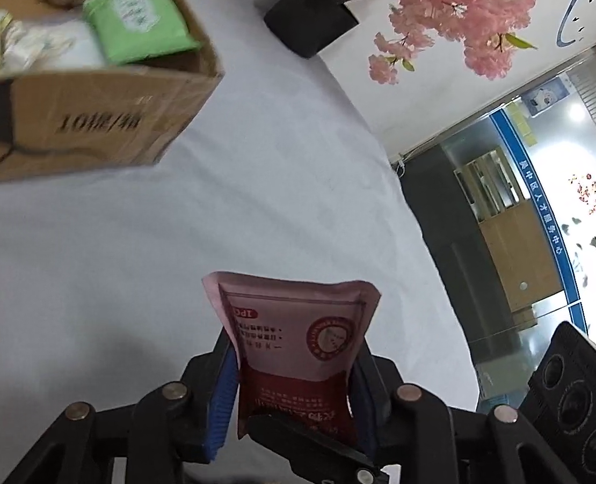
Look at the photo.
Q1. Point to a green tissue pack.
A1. x=139, y=22

